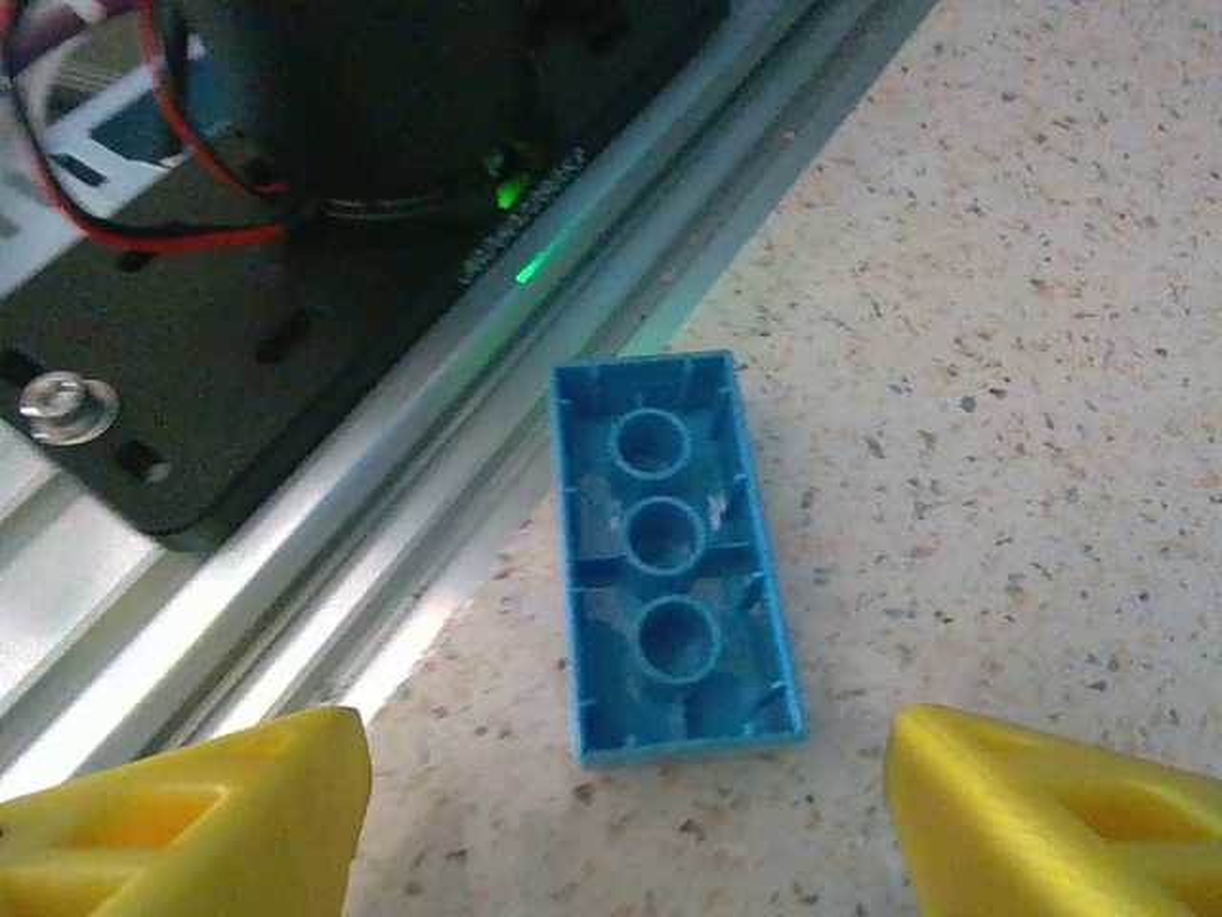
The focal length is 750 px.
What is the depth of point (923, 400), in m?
0.152
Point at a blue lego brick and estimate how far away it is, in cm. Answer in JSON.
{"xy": [676, 696], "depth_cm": 11.2}
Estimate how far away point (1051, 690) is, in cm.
12.7
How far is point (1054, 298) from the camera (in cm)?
16.5
